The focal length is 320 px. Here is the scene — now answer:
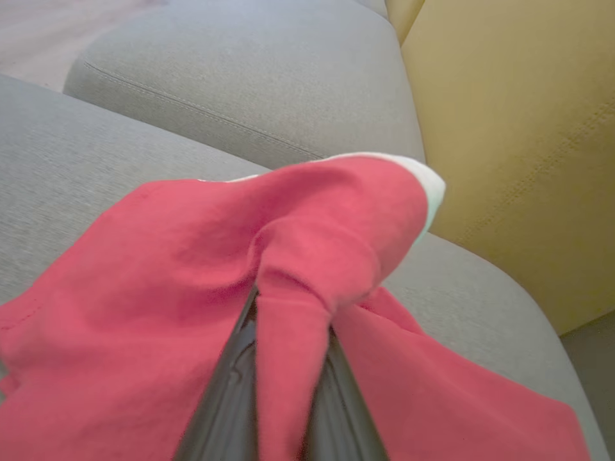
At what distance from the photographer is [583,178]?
36.7 cm

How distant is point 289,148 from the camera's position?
42.8cm

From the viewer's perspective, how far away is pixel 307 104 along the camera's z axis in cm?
47.3

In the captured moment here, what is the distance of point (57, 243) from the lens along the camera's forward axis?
167 millimetres

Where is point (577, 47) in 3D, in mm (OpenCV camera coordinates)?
(315, -214, 396)

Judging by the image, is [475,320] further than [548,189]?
No

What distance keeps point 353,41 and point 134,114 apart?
0.578 metres

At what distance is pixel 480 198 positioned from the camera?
46.0 cm

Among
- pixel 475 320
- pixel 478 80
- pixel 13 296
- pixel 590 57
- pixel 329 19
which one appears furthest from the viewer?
pixel 329 19

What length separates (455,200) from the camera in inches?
19.62

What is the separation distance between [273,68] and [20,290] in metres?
0.470

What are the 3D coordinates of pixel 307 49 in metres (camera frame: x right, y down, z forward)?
(-0.001, -0.340, 0.620)

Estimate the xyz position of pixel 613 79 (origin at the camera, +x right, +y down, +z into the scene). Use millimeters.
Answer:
(309, -152, 340)

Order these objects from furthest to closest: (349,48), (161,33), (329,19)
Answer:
(329,19) → (349,48) → (161,33)

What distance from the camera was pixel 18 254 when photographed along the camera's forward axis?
0.504 ft

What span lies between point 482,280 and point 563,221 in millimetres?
162

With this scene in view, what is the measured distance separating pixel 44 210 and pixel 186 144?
143 mm

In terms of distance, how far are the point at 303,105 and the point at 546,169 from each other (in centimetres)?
31.2

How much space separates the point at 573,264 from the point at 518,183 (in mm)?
133

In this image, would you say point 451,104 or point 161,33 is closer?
point 161,33

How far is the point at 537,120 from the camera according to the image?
0.412 meters

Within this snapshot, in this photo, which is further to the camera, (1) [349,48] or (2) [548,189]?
(1) [349,48]

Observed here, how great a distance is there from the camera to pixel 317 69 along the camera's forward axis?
564mm
